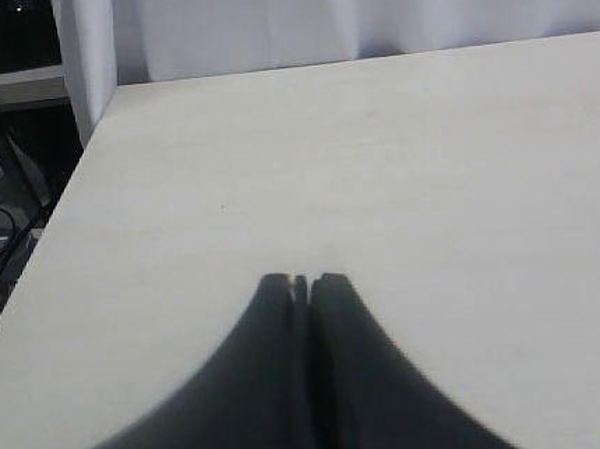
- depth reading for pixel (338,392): 81 millimetres
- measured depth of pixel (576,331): 366 millimetres
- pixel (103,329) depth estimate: 415 millimetres
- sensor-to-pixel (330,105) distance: 601 millimetres
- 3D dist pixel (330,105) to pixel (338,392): 536 millimetres
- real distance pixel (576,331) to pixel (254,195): 240 millimetres
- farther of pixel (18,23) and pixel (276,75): pixel (18,23)
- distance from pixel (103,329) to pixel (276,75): 338 millimetres
